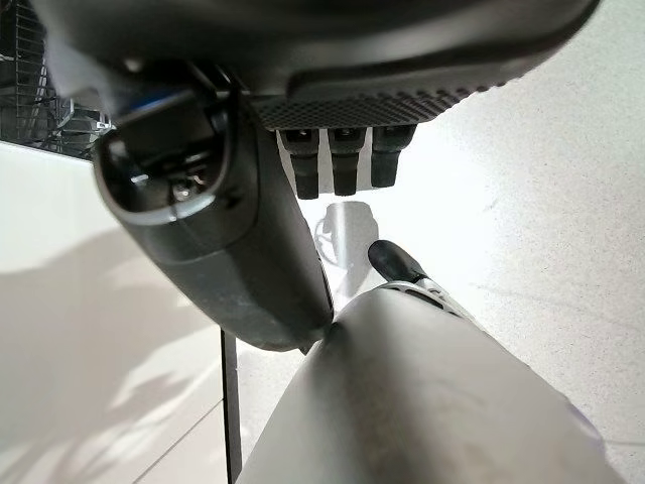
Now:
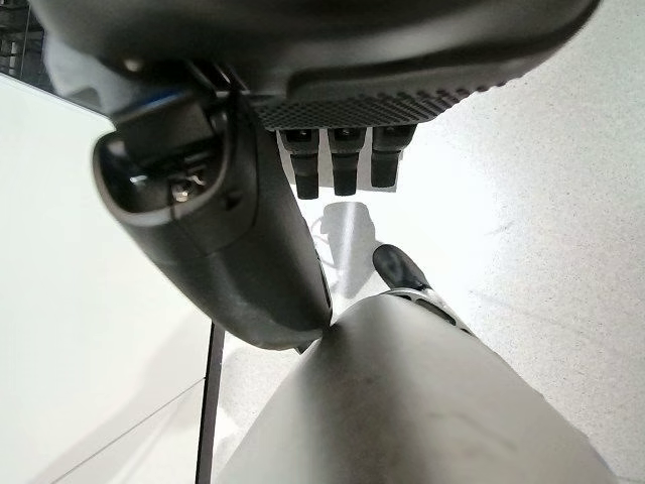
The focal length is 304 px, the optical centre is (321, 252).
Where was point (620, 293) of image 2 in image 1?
[612, 253]
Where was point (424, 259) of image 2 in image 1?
[418, 249]
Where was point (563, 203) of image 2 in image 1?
[543, 174]
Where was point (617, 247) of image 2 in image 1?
[602, 209]
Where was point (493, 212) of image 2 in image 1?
[477, 193]
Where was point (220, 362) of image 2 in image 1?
[235, 381]
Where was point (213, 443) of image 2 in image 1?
[240, 461]
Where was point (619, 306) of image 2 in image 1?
[613, 265]
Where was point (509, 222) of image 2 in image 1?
[494, 200]
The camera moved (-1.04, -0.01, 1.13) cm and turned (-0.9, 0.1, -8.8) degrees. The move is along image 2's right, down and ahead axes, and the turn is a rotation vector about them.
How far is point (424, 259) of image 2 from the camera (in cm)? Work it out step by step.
Match in image 1: (418, 249)
Lens distortion: small
With the camera's turn undone = (418, 249) rotated by (0.9, -0.1, 8.8) degrees = (417, 259)
Disparity in x = 417 − 424 = -7 px, too small to triangulate
Depth ≈ 60.3 cm
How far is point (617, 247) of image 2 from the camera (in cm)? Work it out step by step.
Match in image 1: (602, 209)
Lens distortion: small
With the camera's turn undone = (602, 209) rotated by (0.9, -0.1, 8.8) degrees = (605, 248)
Disparity in x = 605 − 617 = -12 px
Pixels from centre = 605 − 321 = 284 px
Depth = (focal length × move right − pixels from centre × move ahead) / disparity = (304 × (-1.04) − 284 × 1.13) / (-12) = (-316.16 − 320.92) / (-12) = -637.08 / (-12) = 53.1 cm
